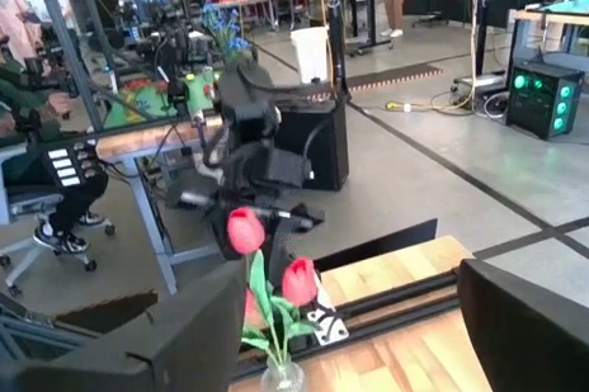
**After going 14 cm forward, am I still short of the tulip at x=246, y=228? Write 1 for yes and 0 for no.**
1

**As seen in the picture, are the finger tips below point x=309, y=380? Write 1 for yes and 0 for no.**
0.

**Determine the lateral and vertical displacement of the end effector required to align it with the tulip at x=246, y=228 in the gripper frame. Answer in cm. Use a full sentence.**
To line the gripper up with the tulip at x=246, y=228 in its own frame, it should move 7.9 cm to the left and 12.2 cm down.

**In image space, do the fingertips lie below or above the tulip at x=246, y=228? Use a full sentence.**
In the photo, the fingertips are below the tulip at x=246, y=228.

